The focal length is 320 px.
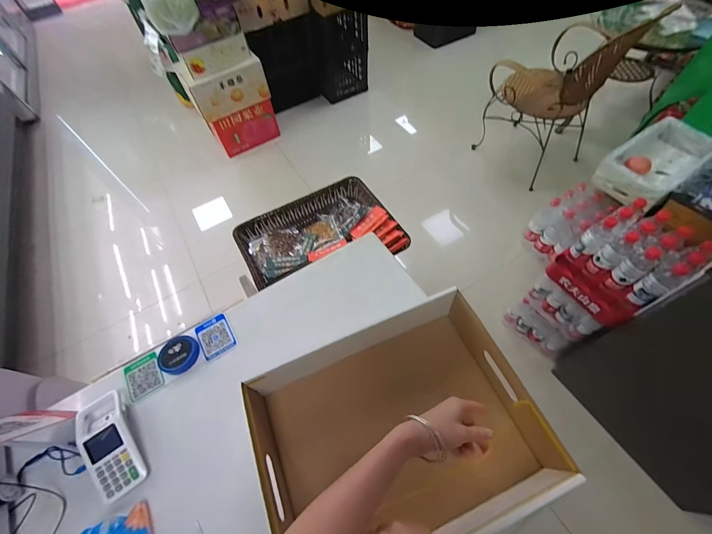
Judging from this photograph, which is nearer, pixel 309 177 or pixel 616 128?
pixel 616 128

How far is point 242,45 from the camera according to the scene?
1477 mm

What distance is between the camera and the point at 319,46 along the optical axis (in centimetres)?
172.6

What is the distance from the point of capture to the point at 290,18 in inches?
63.86

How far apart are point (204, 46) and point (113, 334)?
52.09 inches

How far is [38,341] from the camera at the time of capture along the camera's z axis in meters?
1.37

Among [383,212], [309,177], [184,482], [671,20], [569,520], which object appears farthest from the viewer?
[309,177]

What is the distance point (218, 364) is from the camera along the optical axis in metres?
0.63

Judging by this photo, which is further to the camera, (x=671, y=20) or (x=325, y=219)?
(x=671, y=20)

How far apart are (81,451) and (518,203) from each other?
197.0cm

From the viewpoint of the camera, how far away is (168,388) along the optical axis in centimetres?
60.9

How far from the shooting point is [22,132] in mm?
1800

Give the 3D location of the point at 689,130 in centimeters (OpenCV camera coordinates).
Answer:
(122.2, -49.9, 115.8)

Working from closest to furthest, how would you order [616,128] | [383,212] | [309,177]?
[383,212], [616,128], [309,177]

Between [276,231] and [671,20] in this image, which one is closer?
[276,231]

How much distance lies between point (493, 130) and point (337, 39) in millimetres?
993

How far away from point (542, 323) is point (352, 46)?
180.6cm

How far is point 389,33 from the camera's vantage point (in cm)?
217.7

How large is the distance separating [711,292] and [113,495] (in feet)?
5.79

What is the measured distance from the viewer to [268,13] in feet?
5.02

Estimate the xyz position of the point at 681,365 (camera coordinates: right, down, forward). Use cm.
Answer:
(128.6, 39.0, 124.8)

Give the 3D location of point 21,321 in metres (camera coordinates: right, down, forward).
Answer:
(-1.413, 0.229, 1.336)

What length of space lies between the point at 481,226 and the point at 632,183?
2.931 ft
